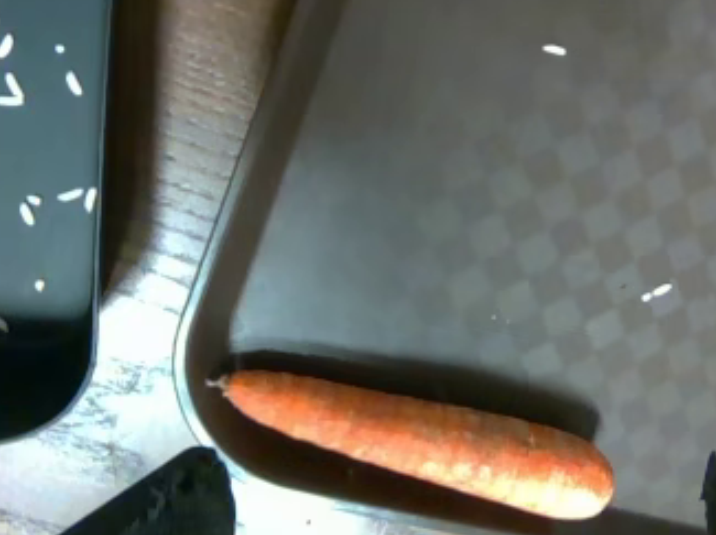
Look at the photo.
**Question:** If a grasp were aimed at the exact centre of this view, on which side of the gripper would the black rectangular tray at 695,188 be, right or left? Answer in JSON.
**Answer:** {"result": "right"}

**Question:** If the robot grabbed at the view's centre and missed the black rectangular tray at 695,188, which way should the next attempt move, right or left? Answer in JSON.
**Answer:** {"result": "right"}

